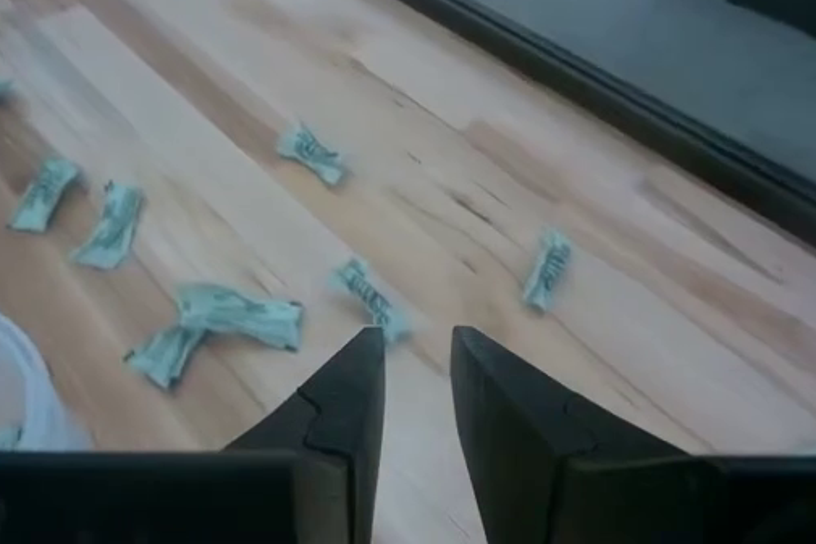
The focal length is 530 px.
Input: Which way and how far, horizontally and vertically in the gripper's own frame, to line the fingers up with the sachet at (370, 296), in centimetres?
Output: Shift 1.0 centimetres to the left and 6.0 centimetres down.
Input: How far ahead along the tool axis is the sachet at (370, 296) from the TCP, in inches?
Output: About 6.1 inches, forward only.
